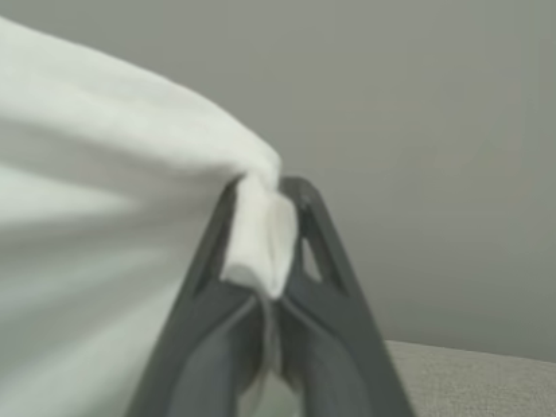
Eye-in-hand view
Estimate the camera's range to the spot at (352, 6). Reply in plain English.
Looks like 0.531 m.

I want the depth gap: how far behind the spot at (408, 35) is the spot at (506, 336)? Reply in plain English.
It's 0.183 m deeper.

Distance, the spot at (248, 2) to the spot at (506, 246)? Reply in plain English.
I'd say 0.339 m.

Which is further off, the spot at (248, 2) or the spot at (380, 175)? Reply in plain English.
The spot at (380, 175) is further.

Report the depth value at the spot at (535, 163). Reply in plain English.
Somewhere near 0.589 m.

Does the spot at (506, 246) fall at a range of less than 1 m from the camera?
yes

